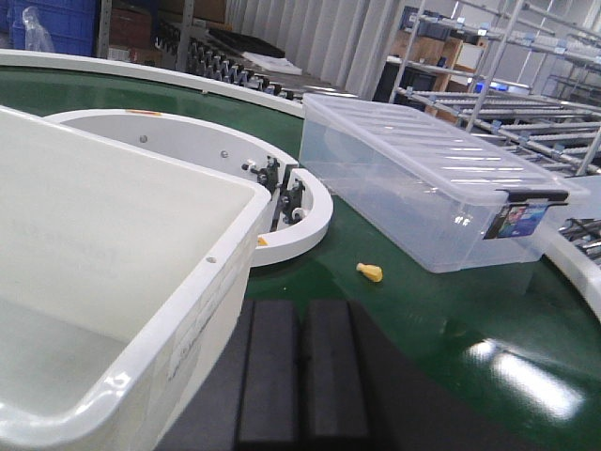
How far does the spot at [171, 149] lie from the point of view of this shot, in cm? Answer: 118.4
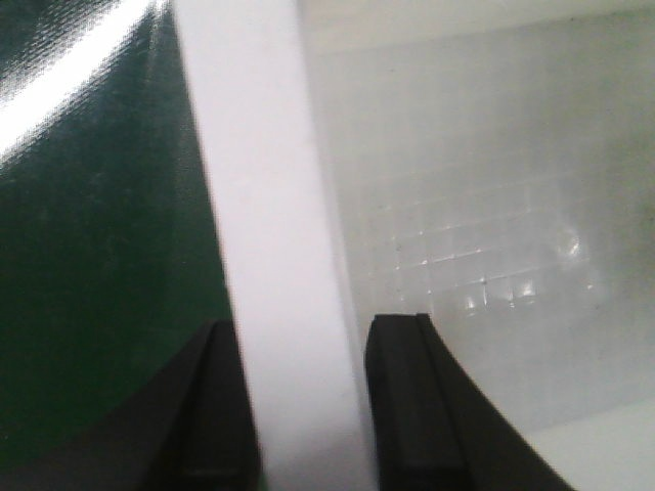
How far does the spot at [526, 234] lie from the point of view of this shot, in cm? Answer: 30.9
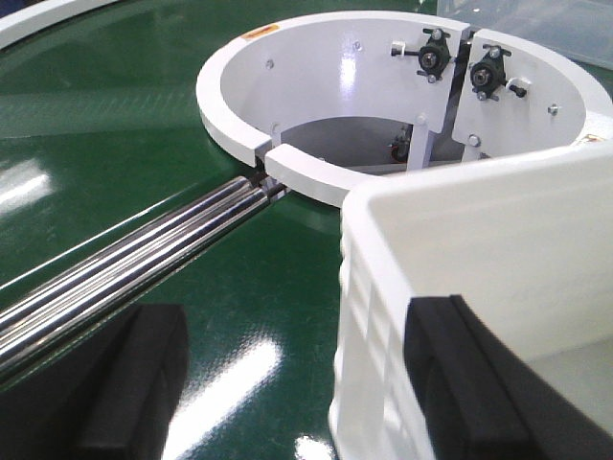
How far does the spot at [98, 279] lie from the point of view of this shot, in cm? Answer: 52.3
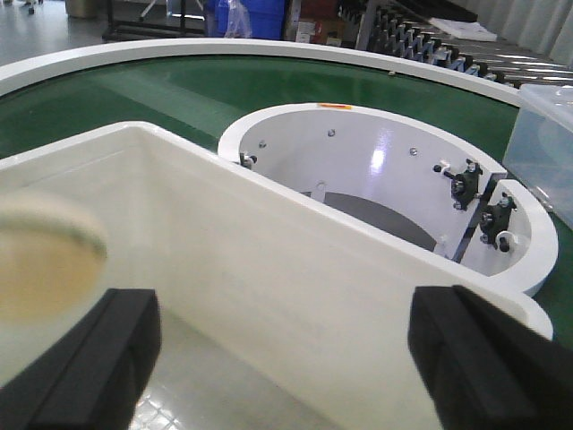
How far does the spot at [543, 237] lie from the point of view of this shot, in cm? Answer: 70.2
